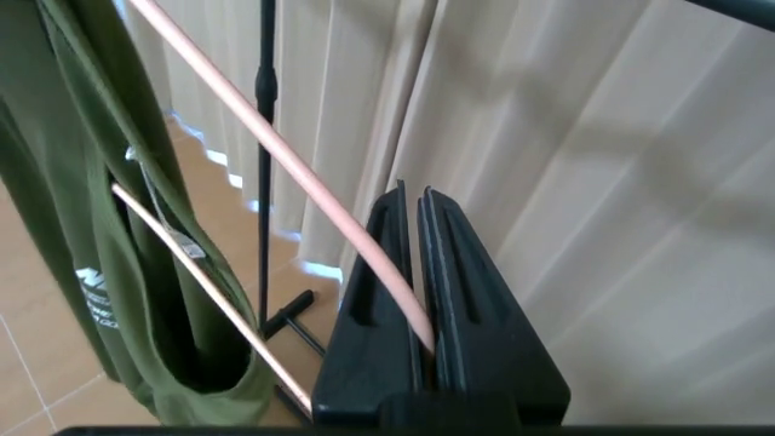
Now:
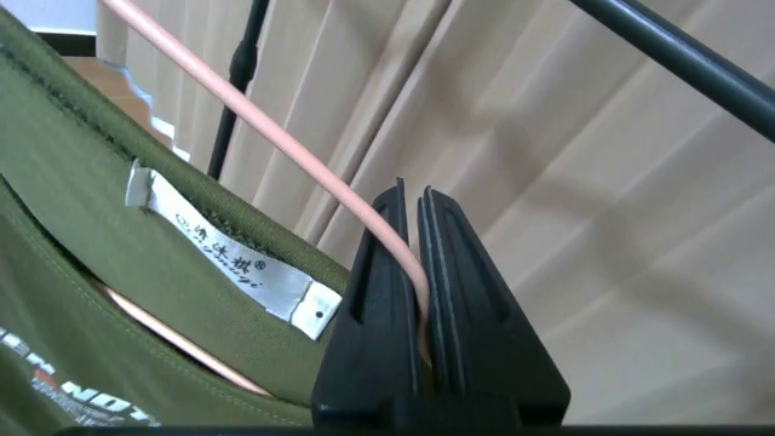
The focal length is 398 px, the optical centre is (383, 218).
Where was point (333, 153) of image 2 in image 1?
[368, 145]
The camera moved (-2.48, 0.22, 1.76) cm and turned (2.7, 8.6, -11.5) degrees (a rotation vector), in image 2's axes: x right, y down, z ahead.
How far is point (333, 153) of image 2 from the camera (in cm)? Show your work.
In image 1: (368, 145)
Lens distortion: small
Corrected for the turn = (368, 145) rotated by (-2.7, -8.6, 11.5) degrees = (321, 156)
Shift in x = 321 - 333 = -12 px
Pixels from centre = 321 - 383 = -62 px
Depth = (focal length * move right - pixels from centre * move ahead) / shift = (398 * (-2.48) - (-62) * 1.76) / (-12) = (-987.04 - (-109.12)) / (-12) = -877.92 / (-12) = 73.2 cm
